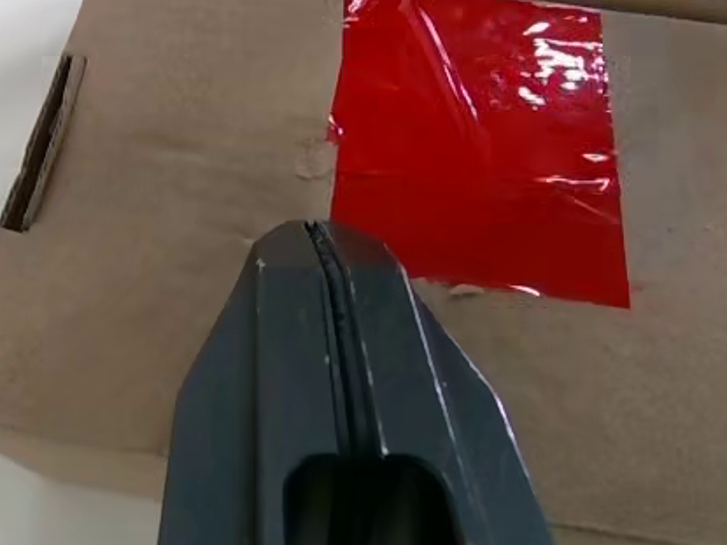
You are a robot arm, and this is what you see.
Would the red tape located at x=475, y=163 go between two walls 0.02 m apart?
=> No.
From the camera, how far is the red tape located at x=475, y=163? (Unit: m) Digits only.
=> 0.110
